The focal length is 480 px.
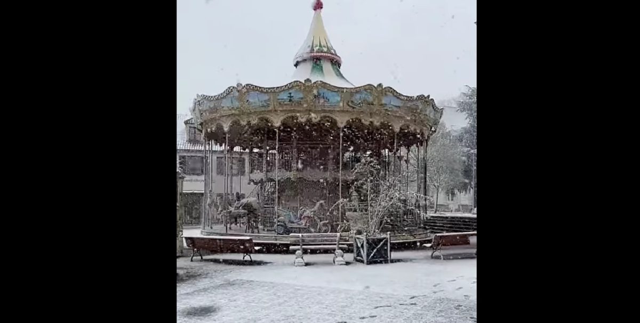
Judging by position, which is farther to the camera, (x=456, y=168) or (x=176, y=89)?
(x=456, y=168)

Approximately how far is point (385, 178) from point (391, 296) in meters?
8.09

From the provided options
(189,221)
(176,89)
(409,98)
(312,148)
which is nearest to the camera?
(176,89)

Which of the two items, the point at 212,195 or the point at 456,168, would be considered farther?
the point at 456,168

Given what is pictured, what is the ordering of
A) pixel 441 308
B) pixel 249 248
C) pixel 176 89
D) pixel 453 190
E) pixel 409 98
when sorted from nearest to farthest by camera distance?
pixel 176 89
pixel 441 308
pixel 249 248
pixel 409 98
pixel 453 190

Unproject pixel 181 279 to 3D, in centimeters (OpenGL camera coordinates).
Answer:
(-210, -178, -729)

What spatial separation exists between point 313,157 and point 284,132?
1.28 metres

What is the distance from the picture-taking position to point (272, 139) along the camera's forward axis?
14.5 metres

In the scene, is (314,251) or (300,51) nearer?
(314,251)

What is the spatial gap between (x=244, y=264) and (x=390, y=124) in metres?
5.23

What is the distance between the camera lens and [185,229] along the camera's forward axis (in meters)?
15.2

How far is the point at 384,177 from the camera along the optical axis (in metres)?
14.1

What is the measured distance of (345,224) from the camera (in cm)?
1119

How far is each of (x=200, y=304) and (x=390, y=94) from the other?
6716 millimetres

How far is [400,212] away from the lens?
1300 centimetres

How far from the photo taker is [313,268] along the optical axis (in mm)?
8125

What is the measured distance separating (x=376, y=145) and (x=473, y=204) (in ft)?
41.2

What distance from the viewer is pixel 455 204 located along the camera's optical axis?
27906 mm

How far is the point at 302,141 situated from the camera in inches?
540

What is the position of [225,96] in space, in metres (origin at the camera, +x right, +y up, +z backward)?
(-2.15, 1.48, -10.92)

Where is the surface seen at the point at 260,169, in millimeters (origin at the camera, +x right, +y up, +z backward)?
(-1775, -247, -14383)

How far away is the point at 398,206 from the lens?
12586mm

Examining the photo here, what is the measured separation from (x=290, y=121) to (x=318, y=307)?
284 inches
